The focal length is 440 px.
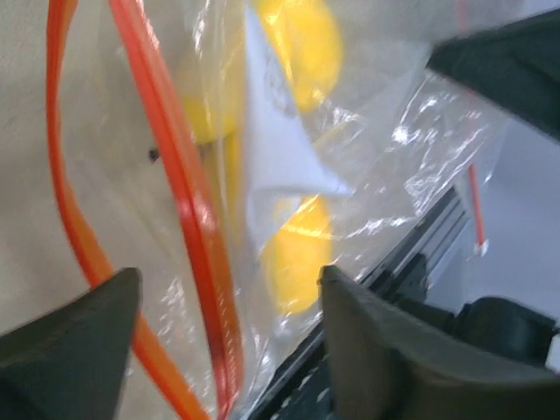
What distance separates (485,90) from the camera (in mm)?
224

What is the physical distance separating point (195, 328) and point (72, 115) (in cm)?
14.8

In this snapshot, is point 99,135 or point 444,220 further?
point 444,220

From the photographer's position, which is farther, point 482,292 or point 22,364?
point 482,292

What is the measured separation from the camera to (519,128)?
0.612m

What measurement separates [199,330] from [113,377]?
0.160 m

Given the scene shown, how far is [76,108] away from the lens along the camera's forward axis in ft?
0.614

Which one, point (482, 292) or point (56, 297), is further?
point (482, 292)

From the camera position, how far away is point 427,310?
465 millimetres

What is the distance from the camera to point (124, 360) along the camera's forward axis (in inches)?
4.99

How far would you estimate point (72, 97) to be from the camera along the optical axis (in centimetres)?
18.5

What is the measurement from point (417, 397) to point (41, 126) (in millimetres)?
175

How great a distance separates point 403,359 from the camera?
7.4cm

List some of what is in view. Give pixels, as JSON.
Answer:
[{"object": "orange zip strip", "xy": [175, 151]}]

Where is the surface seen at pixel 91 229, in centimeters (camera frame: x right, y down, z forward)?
(-8.9, 0.9, 20.3)

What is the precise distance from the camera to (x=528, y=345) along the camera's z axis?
0.396 meters

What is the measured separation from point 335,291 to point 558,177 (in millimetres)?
606

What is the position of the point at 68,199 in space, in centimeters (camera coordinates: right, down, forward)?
(-9.2, -0.5, 18.6)
